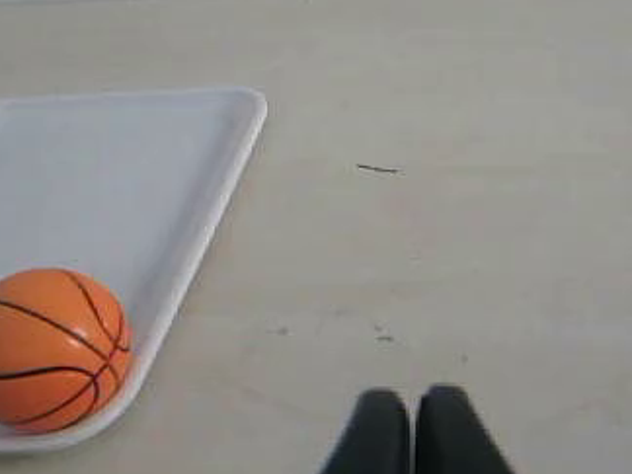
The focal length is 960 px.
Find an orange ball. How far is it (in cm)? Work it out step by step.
Pixel: (43, 348)
Edges: (14, 273), (72, 424)
Size in the image = √((72 - 14)² + (424 - 273)²) = 162 px
True size ≈ 5.9 cm
Depth = focal length · true size / size in the image = 960 · 5.9 / 162 = 35.0 cm
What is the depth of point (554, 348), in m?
0.374
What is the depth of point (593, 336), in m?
0.376
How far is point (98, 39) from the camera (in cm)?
66.6
